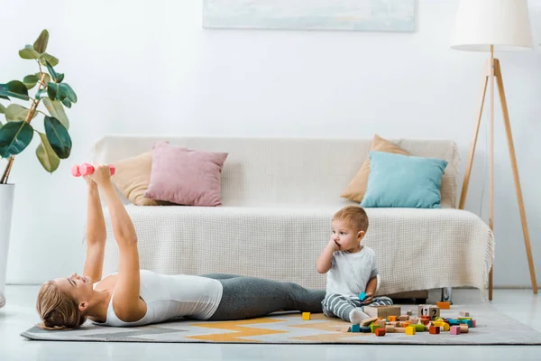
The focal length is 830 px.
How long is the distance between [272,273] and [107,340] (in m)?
1.30

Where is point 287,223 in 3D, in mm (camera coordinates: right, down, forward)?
(82, 209, 4035)

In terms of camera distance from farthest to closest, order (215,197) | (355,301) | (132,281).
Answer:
(215,197), (355,301), (132,281)

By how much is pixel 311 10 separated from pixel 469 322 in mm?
2365

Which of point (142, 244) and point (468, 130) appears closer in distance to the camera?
point (142, 244)

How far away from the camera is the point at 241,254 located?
4012 millimetres

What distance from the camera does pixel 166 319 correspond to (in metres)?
3.33

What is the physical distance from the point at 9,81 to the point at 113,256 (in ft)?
4.22

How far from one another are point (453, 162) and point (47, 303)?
2658mm

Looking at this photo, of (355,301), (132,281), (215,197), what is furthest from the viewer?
(215,197)

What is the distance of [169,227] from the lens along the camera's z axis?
3.98 metres

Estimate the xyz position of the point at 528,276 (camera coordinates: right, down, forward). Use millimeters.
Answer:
(1581, 588, 5055)

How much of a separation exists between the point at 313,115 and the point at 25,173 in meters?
1.76

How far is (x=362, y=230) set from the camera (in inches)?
141

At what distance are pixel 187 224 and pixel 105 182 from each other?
1.11m

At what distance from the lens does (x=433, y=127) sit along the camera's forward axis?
502cm

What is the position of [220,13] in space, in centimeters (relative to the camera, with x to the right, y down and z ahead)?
(-30, -100, 495)

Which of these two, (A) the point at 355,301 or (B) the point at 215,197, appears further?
(B) the point at 215,197

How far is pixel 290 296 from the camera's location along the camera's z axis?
3.61 m

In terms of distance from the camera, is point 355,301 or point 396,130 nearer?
point 355,301

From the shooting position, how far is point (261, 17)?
495 centimetres

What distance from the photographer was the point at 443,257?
13.3 ft

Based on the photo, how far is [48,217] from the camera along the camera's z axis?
4965 millimetres
